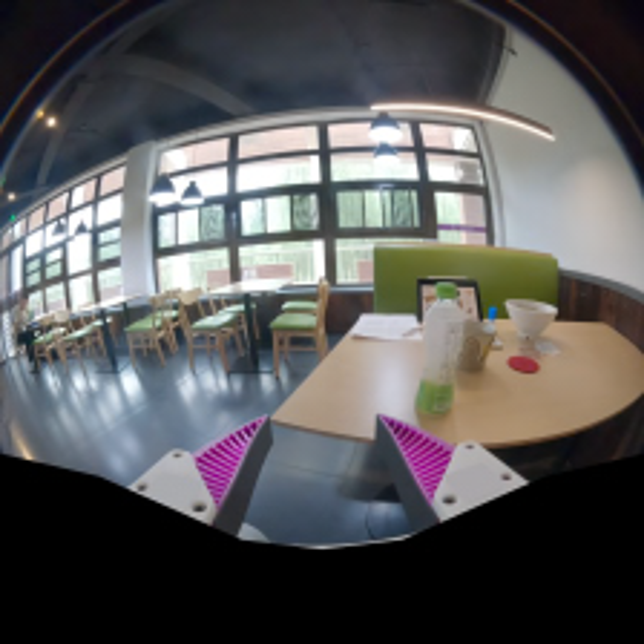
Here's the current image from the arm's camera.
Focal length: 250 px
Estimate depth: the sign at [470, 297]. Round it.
0.79 meters

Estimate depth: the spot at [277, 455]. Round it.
1.22 meters

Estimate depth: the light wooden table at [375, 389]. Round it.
0.42 meters

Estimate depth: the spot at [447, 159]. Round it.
2.57 meters

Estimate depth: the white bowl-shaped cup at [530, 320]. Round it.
0.52 meters

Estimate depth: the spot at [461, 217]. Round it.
2.75 meters

